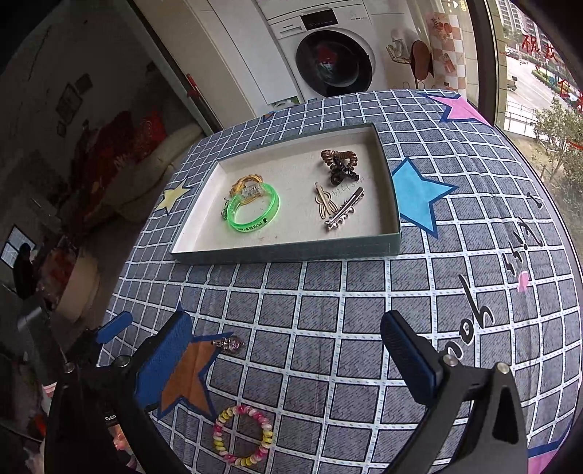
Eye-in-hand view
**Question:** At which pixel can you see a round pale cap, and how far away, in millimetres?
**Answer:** can't see any round pale cap

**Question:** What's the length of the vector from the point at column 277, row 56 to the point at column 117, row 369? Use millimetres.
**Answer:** 1602 millimeters

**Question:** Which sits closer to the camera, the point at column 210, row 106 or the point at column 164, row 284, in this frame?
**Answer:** the point at column 164, row 284

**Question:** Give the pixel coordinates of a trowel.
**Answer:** trowel not visible

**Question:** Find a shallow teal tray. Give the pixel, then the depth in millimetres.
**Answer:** column 292, row 252, 226 millimeters

